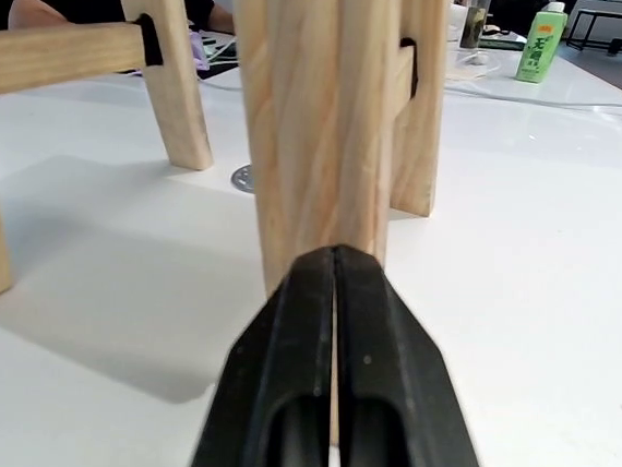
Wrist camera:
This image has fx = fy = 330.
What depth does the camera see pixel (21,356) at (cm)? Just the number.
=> 15.9
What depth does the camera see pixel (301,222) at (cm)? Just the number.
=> 10.7
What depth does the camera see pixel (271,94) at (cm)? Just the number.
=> 9.7
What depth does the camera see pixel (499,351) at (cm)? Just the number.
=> 16.2
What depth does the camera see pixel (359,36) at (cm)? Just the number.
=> 8.3
